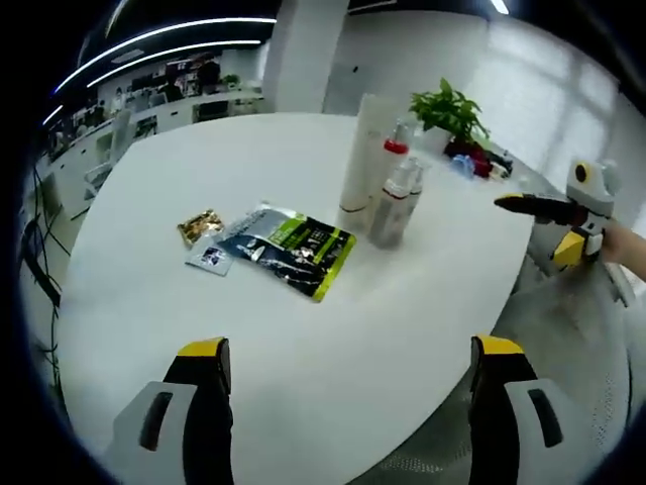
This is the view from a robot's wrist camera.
The camera is separated from pixel (x=174, y=179) by 325mm.
The distance from the camera to pixel (x=501, y=107) minus the distance to pixel (x=353, y=423) comes out to 1184mm.
The distance separating pixel (x=353, y=423) and pixel (x=395, y=86) is roughly 2977mm.
Between pixel (x=177, y=234) and pixel (x=395, y=86), the one more in the foreground is pixel (x=177, y=234).
In this image, the depth of pixel (x=166, y=234) is roughly 226mm.
Straight-line distance, pixel (x=174, y=179) to pixel (x=177, y=234): 200mm.
